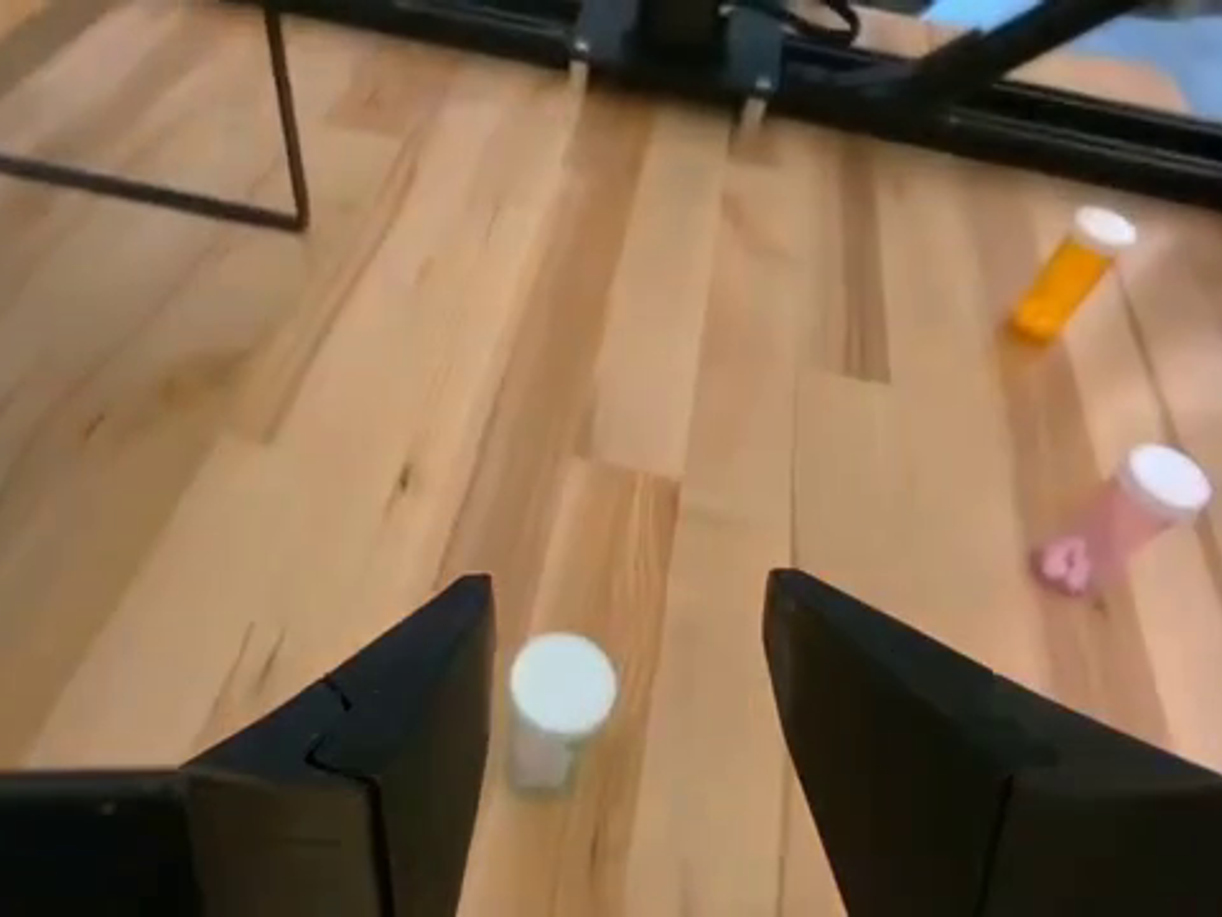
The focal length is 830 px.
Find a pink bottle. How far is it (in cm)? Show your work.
Location: (1151, 495)
Edge pixels: (1057, 589), (1187, 460)
Size in pixels = sqrt((1187 - 1057)^2 + (589 - 460)^2) = 183 px
Physical size: about 6.4 cm
Distance = focal length * physical size / size in pixels = 830 * 6.4 / 183 = 29.0 cm
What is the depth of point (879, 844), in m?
0.077
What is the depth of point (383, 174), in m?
0.419
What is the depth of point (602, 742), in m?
0.254
